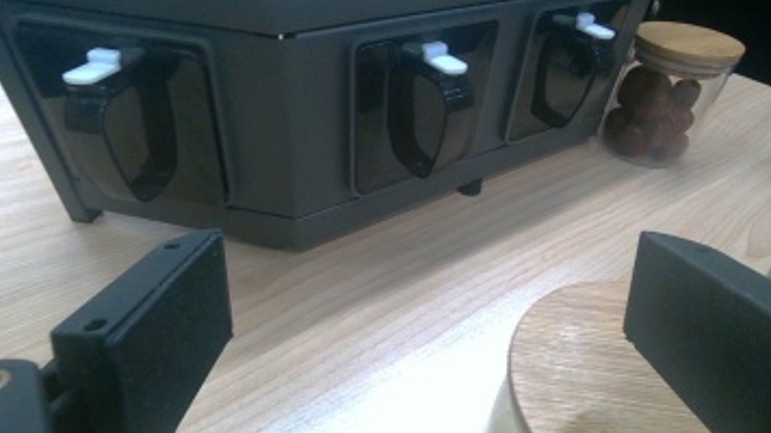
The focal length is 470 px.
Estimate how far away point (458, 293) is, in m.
0.183
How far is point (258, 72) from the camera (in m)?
0.140
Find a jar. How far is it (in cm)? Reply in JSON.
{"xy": [685, 57], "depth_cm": 23.7}
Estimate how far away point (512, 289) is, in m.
0.187
